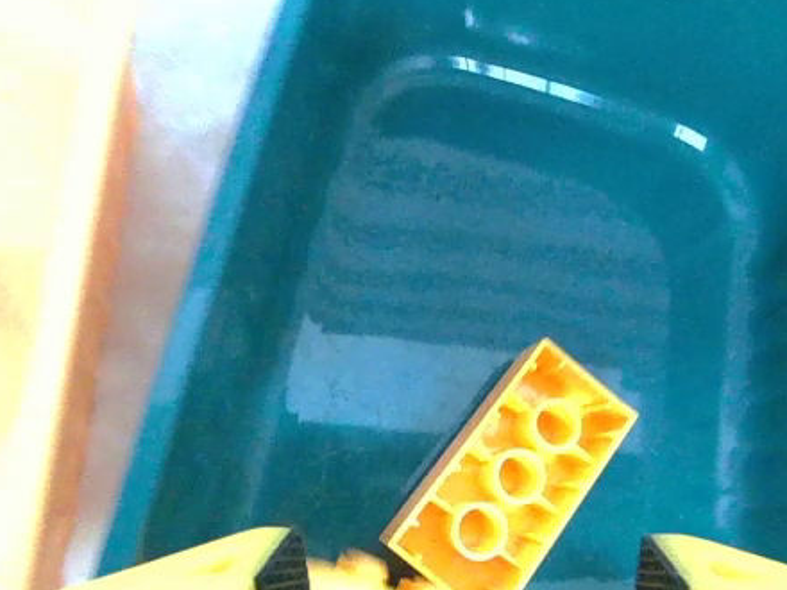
**Question:** Hit the orange-yellow brick at pixel x=514, y=501 from its right side, as seen in the image: would it move toward the picture's middle?
[A] no
[B] yes
**Answer:** B

**Question:** Which side should I shove the orange-yellow brick at pixel x=514, y=501 from, right or left, so it slides out of the frame across the closer side edge?
[A] right
[B] left
**Answer:** B

